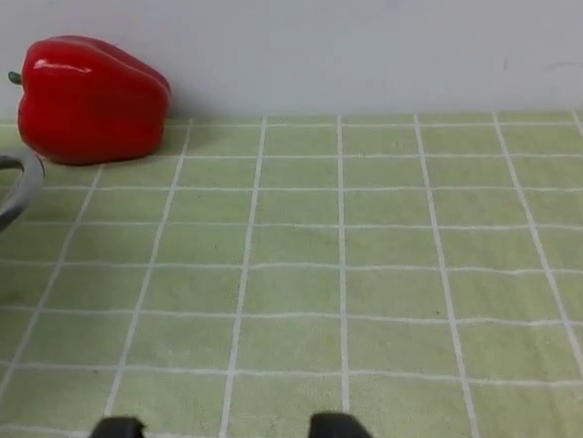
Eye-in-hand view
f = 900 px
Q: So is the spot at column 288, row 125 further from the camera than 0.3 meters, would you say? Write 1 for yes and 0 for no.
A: 1
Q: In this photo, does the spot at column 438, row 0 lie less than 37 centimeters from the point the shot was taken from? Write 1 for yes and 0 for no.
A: 0
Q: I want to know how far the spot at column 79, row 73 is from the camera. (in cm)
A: 49.2 centimeters, roughly.
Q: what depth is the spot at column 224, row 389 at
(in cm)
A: Maybe 36.6 centimeters.
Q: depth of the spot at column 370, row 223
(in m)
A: Maybe 0.470 meters.
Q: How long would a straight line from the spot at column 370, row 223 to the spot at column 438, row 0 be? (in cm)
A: Just about 15.0 centimeters.
